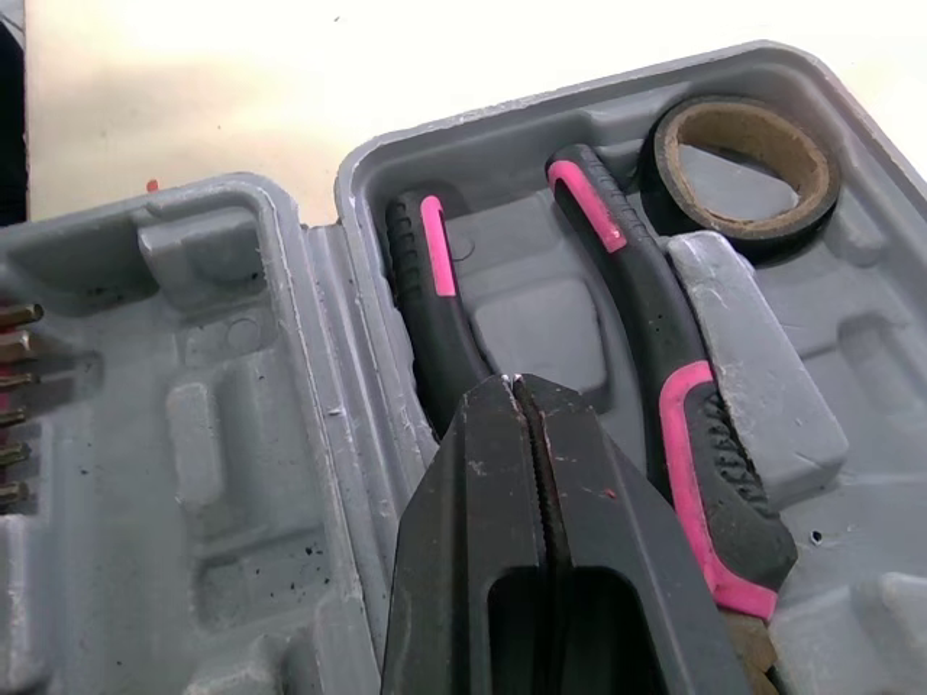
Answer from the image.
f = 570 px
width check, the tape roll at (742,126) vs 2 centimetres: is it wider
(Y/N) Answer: Y
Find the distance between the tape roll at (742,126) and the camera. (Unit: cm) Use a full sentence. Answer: The tape roll at (742,126) has a depth from the camera of 13.0 centimetres.
